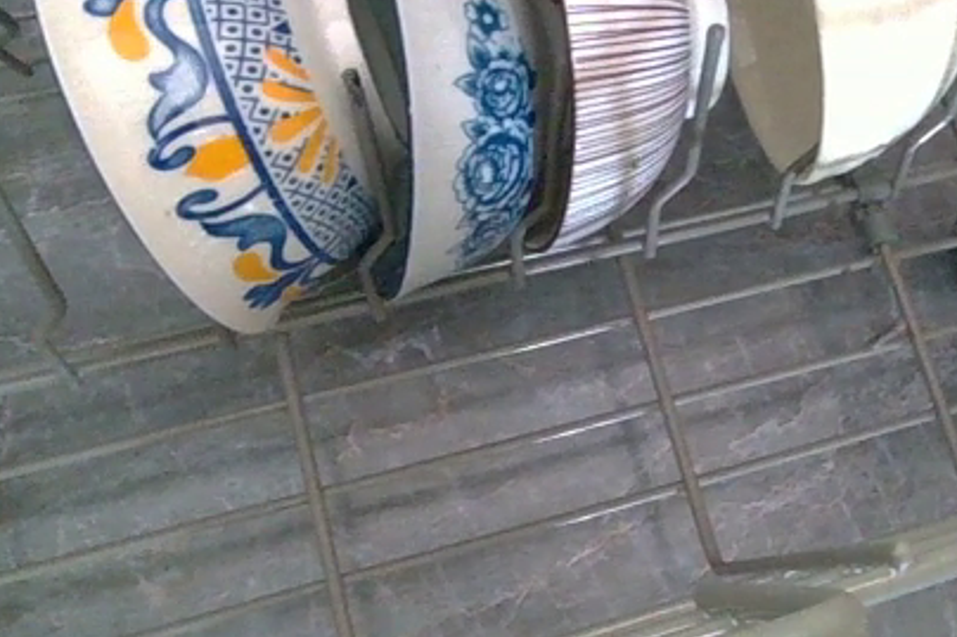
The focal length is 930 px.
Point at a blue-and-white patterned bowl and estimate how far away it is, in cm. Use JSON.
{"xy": [448, 29], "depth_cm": 21.1}
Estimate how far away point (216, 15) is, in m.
0.20
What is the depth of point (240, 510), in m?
0.29
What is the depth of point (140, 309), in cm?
30.8
